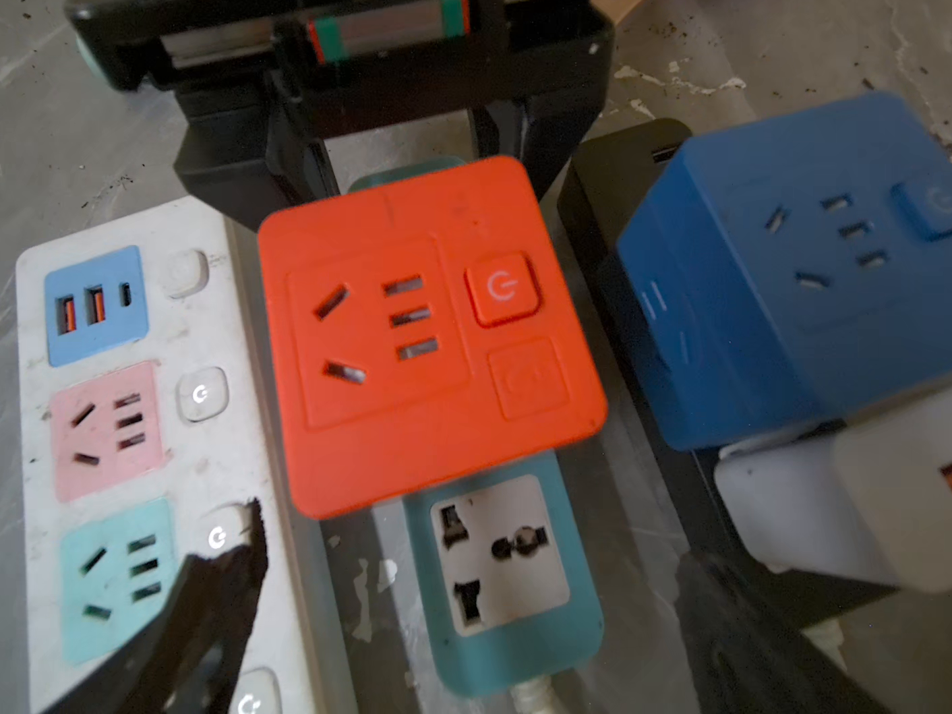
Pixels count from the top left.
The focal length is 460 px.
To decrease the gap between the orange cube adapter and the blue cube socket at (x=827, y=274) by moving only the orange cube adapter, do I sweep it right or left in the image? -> right
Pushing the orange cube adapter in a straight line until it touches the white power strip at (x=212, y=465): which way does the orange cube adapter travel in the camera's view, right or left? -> left
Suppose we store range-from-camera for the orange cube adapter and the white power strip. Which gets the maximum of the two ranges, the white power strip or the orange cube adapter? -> the white power strip
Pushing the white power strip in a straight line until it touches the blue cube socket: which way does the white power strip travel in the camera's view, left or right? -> right
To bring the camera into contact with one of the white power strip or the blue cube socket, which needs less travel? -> the blue cube socket
